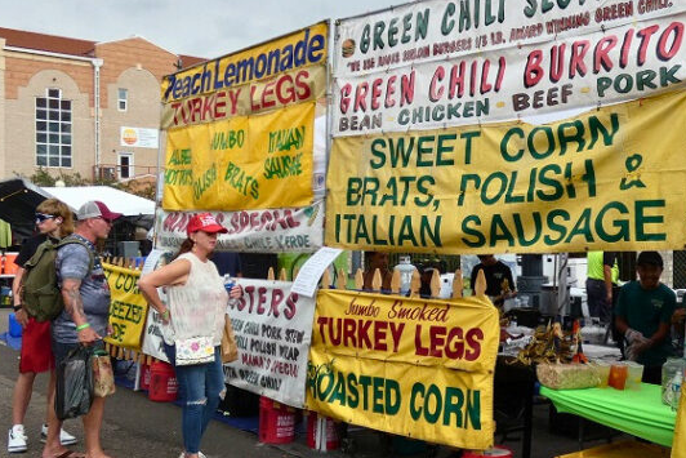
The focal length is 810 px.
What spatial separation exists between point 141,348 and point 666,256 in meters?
15.8

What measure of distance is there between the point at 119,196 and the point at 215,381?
14.9 meters

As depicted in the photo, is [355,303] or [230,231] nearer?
[355,303]

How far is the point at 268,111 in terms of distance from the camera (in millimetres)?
7949

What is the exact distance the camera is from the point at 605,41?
4.95m

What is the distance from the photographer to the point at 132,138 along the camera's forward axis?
5379cm

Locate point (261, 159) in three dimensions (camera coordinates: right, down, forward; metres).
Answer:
(-0.78, -0.68, 7.95)

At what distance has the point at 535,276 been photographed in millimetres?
15527

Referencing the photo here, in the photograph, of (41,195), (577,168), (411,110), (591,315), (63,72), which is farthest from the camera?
(63,72)

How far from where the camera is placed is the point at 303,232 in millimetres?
7302

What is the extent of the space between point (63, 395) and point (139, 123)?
165 ft

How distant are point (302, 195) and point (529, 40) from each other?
269 centimetres

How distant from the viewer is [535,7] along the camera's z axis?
5.43 metres

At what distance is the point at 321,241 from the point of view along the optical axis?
711cm

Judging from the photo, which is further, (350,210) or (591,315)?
(591,315)

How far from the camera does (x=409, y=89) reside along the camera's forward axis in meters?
6.37

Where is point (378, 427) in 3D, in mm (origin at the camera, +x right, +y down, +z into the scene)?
(276, 1497, 6087)

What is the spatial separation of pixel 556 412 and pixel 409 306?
284 cm

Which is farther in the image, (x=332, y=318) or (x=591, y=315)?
(x=591, y=315)

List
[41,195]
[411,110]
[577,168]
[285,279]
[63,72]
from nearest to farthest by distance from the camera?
[577,168], [411,110], [285,279], [41,195], [63,72]

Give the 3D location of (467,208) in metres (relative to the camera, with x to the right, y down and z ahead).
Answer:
(0.90, -0.15, 5.73)

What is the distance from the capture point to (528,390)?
5973 millimetres

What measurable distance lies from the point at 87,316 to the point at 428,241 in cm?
281
